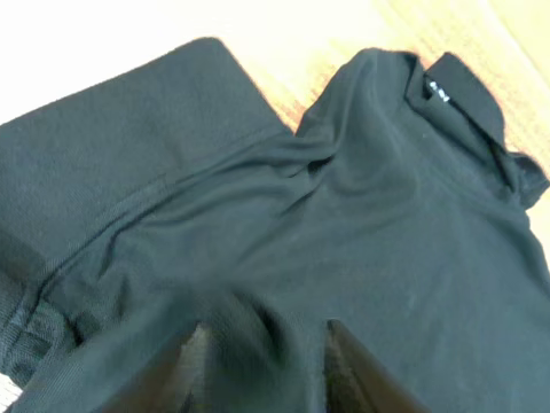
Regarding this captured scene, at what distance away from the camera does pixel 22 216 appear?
0.17 m

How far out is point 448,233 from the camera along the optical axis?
292 millimetres

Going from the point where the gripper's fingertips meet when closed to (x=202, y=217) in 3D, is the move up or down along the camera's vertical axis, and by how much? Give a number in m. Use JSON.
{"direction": "up", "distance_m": 0.028}

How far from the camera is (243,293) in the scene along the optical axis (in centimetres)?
21.2

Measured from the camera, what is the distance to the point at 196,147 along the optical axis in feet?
0.70

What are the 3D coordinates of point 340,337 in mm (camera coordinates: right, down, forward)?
(14, 28, 79)

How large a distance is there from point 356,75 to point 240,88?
9.2cm

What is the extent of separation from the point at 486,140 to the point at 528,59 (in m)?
0.14

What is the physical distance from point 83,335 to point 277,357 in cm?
10.4

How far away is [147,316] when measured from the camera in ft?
0.60

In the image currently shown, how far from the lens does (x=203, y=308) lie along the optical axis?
0.657ft

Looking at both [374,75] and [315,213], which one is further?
[374,75]

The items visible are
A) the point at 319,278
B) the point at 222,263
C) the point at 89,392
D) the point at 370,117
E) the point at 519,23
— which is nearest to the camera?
the point at 89,392

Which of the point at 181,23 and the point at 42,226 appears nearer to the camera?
the point at 42,226

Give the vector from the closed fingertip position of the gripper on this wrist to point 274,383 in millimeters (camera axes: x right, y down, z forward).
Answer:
(3, 67, 116)

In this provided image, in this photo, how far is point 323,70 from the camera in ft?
0.86

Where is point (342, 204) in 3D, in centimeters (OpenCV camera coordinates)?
(4.5, -0.1, 25.2)

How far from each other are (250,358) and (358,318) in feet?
0.26

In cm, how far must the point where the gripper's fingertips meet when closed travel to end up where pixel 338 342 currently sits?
2.2

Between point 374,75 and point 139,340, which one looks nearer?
point 139,340

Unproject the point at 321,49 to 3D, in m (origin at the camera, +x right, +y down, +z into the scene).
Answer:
(0.033, -0.111, 0.263)

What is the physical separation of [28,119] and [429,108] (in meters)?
0.27

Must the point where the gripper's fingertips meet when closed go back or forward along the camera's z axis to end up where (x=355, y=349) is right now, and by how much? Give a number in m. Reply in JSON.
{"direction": "back", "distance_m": 0.018}

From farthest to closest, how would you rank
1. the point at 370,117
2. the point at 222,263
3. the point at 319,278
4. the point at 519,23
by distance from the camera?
1. the point at 519,23
2. the point at 370,117
3. the point at 319,278
4. the point at 222,263

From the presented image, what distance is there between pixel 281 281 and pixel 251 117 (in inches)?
4.02

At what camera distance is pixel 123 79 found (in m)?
0.20

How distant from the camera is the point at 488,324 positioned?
0.974 ft
